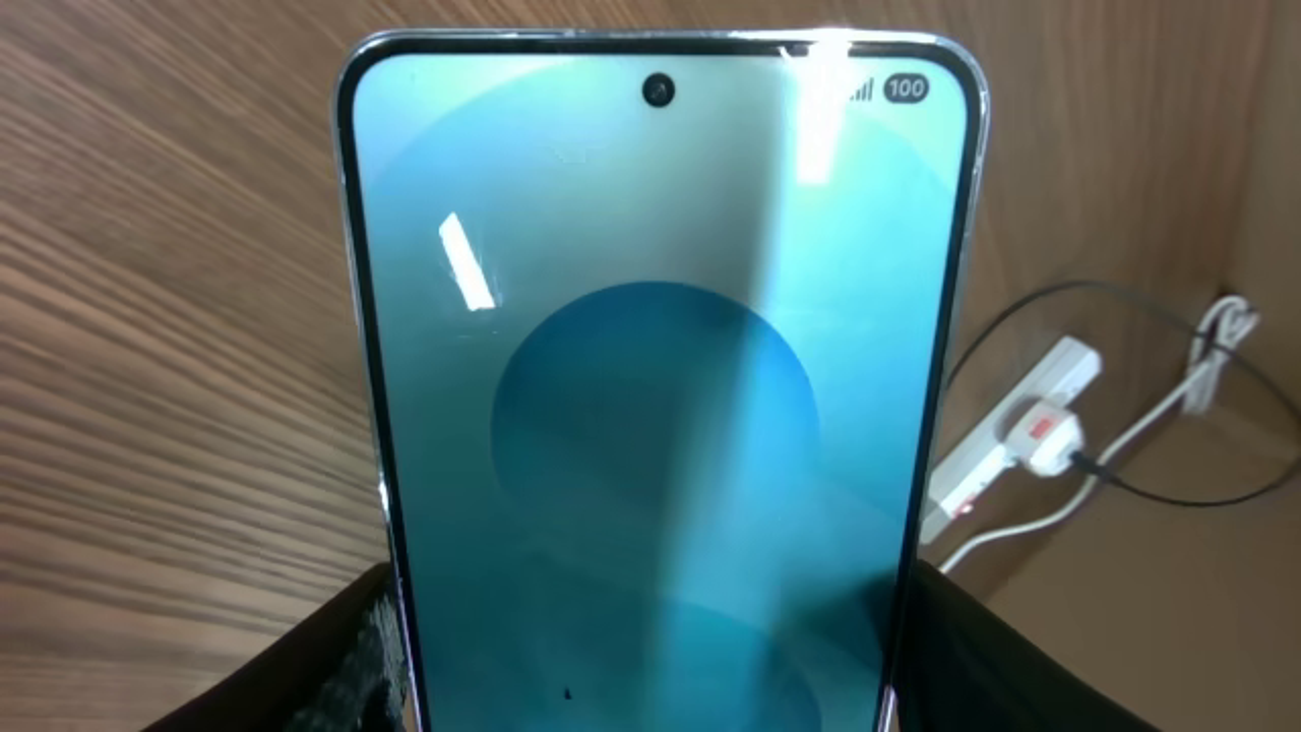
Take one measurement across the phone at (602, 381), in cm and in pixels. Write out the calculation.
Actual span ≈ 6.9 cm
Endpoints: (370, 381), (938, 381)
Span in the image = 938 - 370 = 568 px
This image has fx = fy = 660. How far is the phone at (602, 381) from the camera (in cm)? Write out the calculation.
Depth = focal length * actual span / span in the image = 660 * 6.9 / 568 = 8.0 cm
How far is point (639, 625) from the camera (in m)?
0.092
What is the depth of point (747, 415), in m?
0.082
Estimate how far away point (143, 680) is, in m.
0.264
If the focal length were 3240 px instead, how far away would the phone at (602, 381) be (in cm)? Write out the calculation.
Depth = focal length * actual span / span in the image = 3240 * 6.9 / 568 = 39.4 cm
